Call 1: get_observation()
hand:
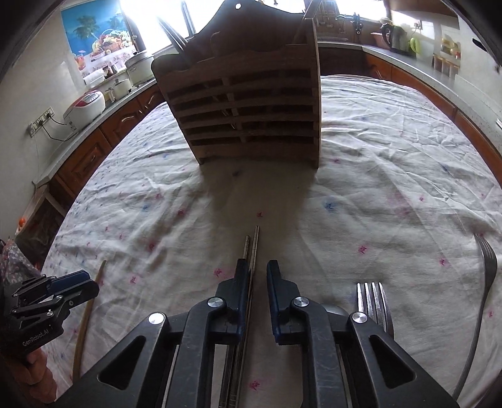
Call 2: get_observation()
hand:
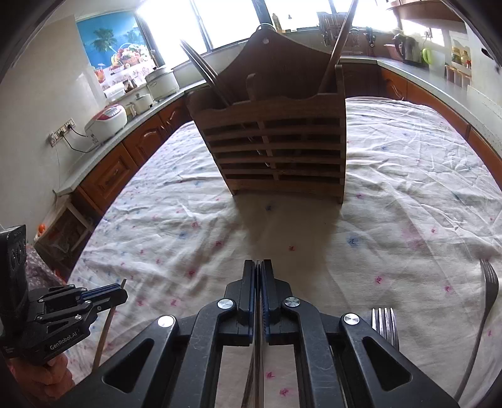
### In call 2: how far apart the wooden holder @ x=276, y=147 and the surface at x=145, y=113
133.7 centimeters

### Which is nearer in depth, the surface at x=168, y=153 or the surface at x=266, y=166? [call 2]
The surface at x=266, y=166

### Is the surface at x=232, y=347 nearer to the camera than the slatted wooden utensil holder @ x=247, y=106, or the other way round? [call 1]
The surface at x=232, y=347

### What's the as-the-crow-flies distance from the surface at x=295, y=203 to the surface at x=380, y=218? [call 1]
7.3 centimeters

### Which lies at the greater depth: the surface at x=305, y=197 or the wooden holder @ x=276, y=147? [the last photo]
The surface at x=305, y=197

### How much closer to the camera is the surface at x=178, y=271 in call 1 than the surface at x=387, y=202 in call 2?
3.4 centimeters

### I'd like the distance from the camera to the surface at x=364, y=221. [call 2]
17.0 centimeters

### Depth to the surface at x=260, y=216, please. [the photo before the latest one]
15.6 centimeters

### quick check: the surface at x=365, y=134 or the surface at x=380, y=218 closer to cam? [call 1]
The surface at x=380, y=218

